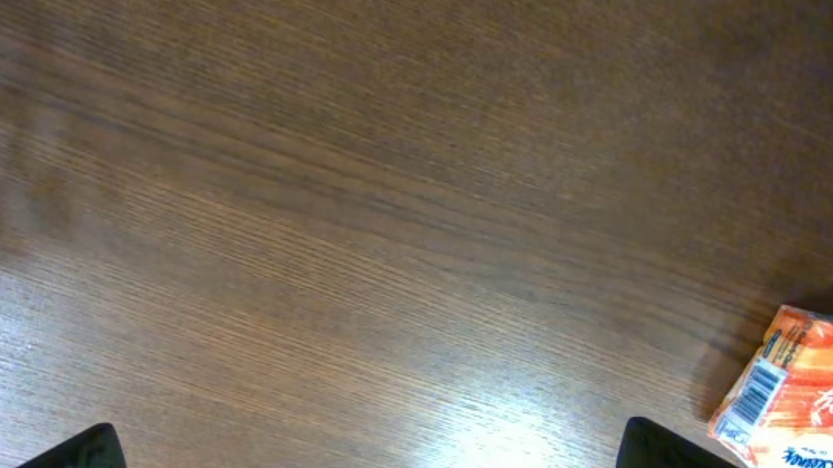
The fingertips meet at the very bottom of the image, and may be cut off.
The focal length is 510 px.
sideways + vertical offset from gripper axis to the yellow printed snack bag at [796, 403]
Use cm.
It's 19 centimetres to the right and 8 centimetres down.

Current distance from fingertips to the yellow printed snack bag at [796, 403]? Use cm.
I'd put it at 23 centimetres.

